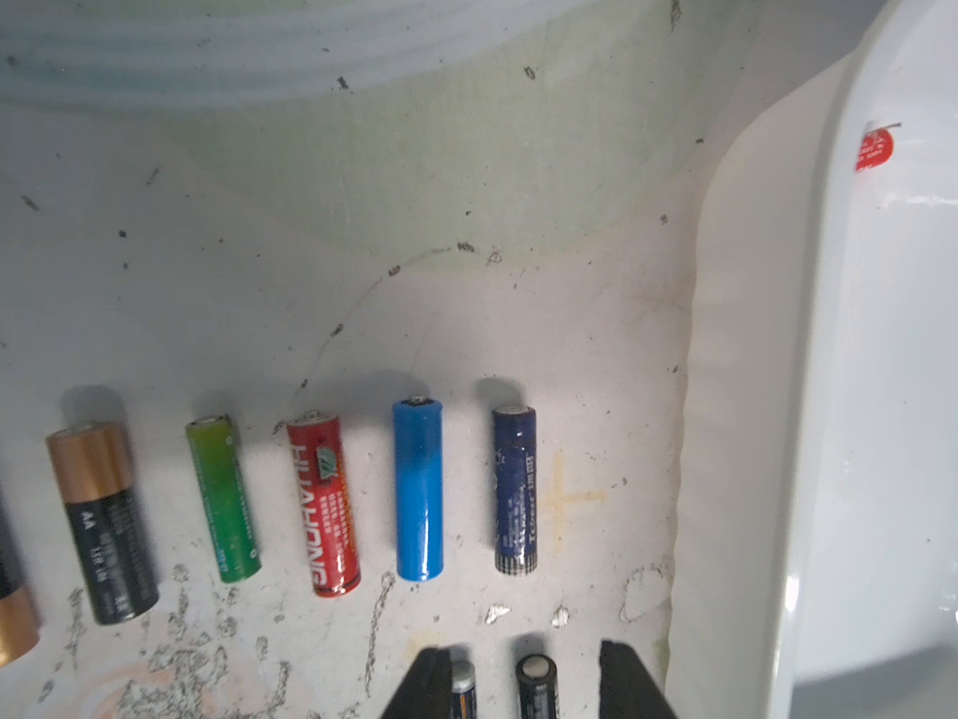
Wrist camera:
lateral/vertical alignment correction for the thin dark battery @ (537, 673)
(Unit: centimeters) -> To center the thin dark battery @ (537, 673) on the tool axis, the gripper moves 0.4cm right and 6.5cm down.
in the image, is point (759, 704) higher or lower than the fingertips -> In the image, point (759, 704) appears lower than the fingertips.
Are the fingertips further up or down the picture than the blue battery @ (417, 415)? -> In the picture, the fingertips appear further down.
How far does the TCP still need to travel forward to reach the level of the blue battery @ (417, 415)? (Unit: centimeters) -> The gripper's remaining advance to be level with the blue battery @ (417, 415) is 5.2cm.
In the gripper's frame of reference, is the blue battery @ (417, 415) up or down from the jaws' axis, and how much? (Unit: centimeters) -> In the end effector frame, the vertical misalignment between the approach axis and the blue battery @ (417, 415) is 1.8cm up.
